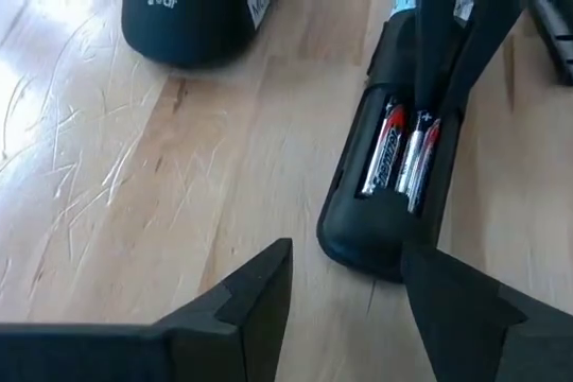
Operator: What's the sideways correction so the jaws line up with the black computer mouse?
Robot: 62 millimeters left
Operator: What's the left-right separation from the fingertips to the black remote control?
Robot: 17 millimeters right
Operator: In the direction the gripper is pointing, how far off is the black computer mouse?
Robot: 61 millimeters
Operator: In the end effector frame, what up/down move lines me up with the black remote control?
Robot: 18 millimeters up
Operator: Approach-axis distance from fingertips to the black remote control, please.
Robot: 20 millimeters
Operator: Which direction along the image's vertical axis must the gripper shift to point at the black computer mouse?
Robot: Up
